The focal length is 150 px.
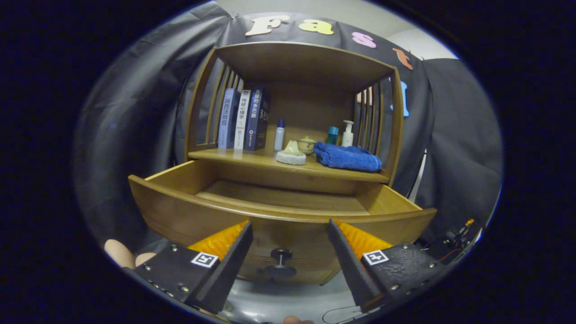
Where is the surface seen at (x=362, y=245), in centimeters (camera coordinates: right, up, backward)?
(5.3, -6.7, -8.8)

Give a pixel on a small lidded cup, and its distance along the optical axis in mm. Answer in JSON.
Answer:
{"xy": [306, 144], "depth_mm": 539}

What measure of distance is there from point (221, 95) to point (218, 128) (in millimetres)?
137

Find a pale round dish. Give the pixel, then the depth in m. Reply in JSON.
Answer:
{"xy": [291, 154], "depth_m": 0.346}

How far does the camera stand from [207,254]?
0.067 m

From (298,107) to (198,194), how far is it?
55.8cm

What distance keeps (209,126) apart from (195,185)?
21.1 cm

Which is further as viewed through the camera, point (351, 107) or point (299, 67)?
point (351, 107)

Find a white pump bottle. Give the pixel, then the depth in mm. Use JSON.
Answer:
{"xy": [346, 133], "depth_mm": 558}

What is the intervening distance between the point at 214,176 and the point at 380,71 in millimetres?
680

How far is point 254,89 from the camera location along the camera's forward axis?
443 mm

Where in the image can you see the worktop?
(252,158)

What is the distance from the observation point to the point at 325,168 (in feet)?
1.160

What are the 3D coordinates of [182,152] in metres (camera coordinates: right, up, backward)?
(-0.529, 0.087, -0.568)

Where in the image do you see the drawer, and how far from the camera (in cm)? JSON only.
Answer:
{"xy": [278, 202], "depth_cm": 37.3}

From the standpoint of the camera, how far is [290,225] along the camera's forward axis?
0.463ft

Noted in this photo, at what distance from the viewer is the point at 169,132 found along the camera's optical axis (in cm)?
50.1

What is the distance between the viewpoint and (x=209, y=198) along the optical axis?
0.335 m

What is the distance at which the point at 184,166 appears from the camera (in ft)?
0.925

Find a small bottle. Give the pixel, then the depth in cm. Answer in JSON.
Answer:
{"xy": [278, 134], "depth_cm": 54.5}

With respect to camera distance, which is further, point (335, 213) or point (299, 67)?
point (299, 67)

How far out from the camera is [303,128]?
637 mm
